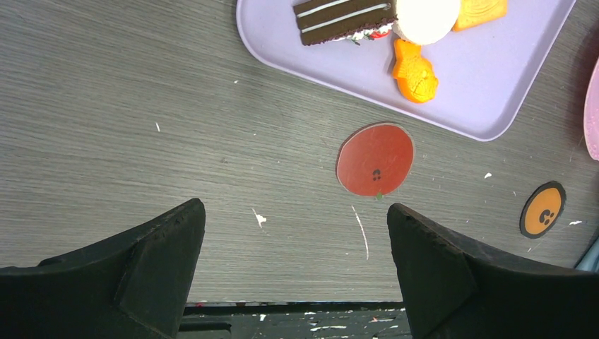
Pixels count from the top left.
Is it the orange fish-shaped cookie at (412, 70) or the orange coaster at (375, 160) that's farther from the camera?
Answer: The more distant is the orange coaster.
How long is the orange fish-shaped cookie at (412, 70), measured along its longest visible side?
Answer: 2.4 inches.
What distance separates the orange fish-shaped cookie at (412, 70) from the orange coaster at (375, 160)?
Answer: They're about 3.6 inches apart.
At what distance from the camera does the chocolate cake slice appear?
Answer: 8.8 inches or so.
